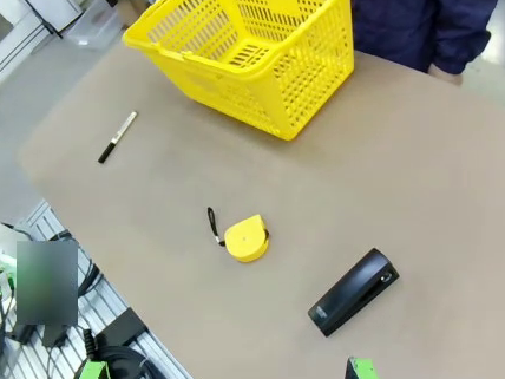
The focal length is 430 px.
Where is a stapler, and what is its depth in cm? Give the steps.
Pixel: (372, 273)
Edges: (318, 326), (387, 260)
Span in pixels = sqrt((387 - 318)**2 + (326 - 260)**2) = 95 px
Physical span ~ 11.1 cm
Distance from the camera = focal length * physical span / span in pixels = 430 * 11.1 / 95 = 50.2 cm
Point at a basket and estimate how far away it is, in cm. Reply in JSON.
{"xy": [251, 37], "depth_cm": 82.5}
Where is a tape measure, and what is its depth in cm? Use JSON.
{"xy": [247, 237], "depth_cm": 59.4}
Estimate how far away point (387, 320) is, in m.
0.481
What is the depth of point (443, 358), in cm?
43.1
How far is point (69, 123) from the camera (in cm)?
100.8
